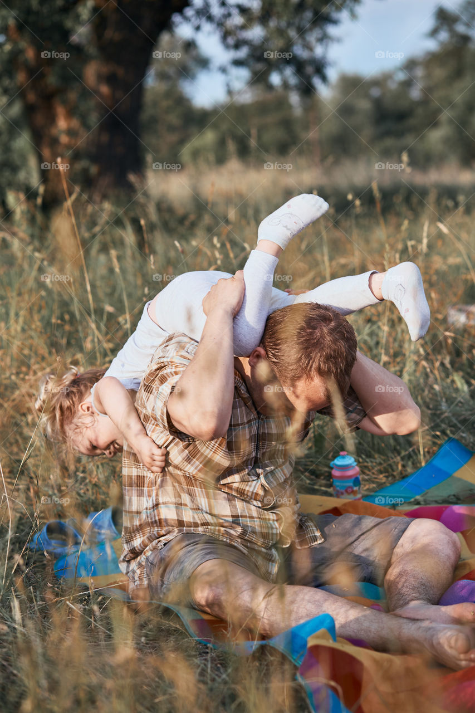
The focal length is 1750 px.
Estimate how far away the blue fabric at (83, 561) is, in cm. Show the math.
Endpoints: (53, 566), (117, 558)
Actual span ≈ 13.6 cm
Span in the image = √((117 − 53)² + (566 − 558)²) = 64 px
Depth = focal length × actual span ÷ span in the image = 1750 × 13.6 ÷ 64 = 371.9 cm
